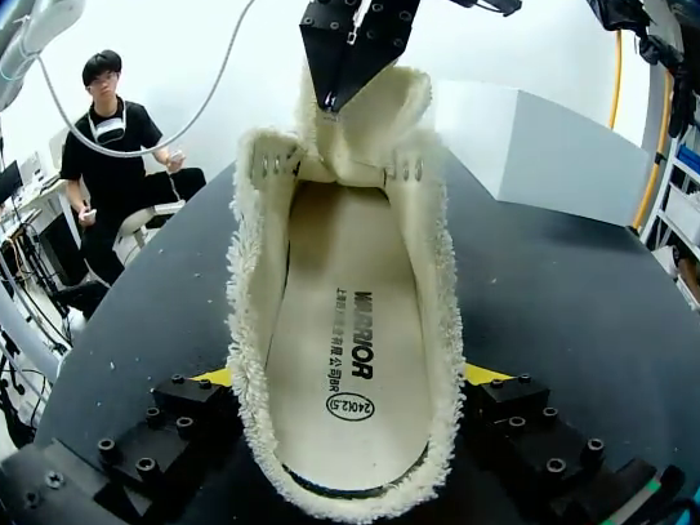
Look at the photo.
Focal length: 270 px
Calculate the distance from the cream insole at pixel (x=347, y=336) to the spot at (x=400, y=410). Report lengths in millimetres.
39 mm or so.
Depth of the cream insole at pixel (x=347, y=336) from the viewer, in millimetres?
Around 112 mm.
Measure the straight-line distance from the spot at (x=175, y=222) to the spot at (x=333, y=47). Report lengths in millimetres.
253 mm or so.
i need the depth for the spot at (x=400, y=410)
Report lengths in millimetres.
84 mm or so.
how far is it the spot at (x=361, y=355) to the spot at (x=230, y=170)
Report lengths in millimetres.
Just about 378 mm.
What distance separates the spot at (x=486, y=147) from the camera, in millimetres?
Depth: 311 mm.
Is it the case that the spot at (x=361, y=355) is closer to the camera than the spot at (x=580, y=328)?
yes
